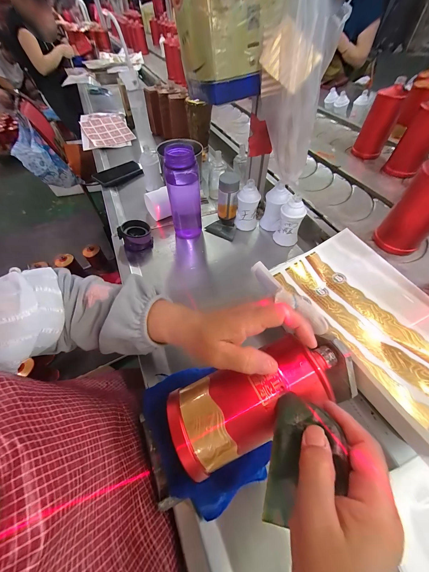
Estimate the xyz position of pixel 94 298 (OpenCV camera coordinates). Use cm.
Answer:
(-15.2, 1.6, 27.4)

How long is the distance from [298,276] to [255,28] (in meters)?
0.37

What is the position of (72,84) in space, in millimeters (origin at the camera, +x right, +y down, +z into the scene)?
(-985, -1397, 1504)

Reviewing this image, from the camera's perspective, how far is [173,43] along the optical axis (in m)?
1.32

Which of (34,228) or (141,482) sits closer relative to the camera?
(141,482)

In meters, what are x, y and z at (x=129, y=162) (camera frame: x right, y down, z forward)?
(-0.309, -0.447, 0.785)

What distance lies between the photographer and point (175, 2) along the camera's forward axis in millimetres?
333

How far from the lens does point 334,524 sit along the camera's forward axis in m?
0.13

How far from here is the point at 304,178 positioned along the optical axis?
672 millimetres

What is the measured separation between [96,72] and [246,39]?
1.95 metres

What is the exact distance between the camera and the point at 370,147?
709 mm

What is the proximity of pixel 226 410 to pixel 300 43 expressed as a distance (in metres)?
0.49

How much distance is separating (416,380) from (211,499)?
30.3 centimetres

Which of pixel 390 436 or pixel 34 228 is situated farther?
pixel 34 228

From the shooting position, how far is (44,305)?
0.835 ft

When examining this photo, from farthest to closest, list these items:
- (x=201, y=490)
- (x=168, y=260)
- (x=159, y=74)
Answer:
(x=159, y=74) → (x=168, y=260) → (x=201, y=490)

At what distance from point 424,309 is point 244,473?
0.38 m

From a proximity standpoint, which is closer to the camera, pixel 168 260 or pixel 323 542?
pixel 323 542

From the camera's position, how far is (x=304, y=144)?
0.38 metres

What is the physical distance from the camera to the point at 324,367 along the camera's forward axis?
24.9 centimetres

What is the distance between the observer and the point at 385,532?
0.424 feet

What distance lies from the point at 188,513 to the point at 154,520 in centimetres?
25.3

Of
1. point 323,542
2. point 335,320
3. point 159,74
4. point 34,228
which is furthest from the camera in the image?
point 34,228
